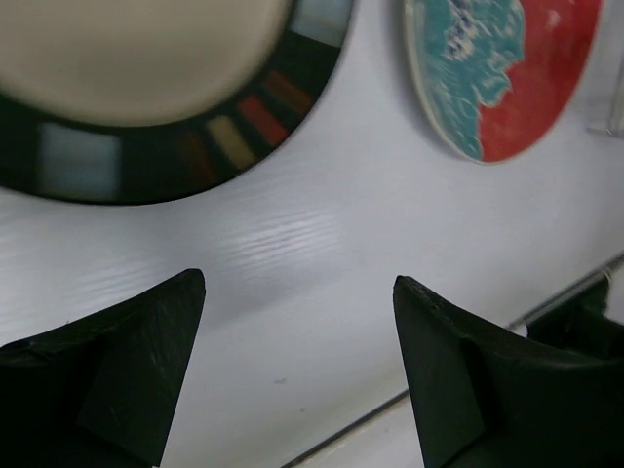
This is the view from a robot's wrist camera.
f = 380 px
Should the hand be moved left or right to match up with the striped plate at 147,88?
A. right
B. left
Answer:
B
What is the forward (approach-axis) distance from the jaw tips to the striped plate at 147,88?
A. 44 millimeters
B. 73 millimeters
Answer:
B
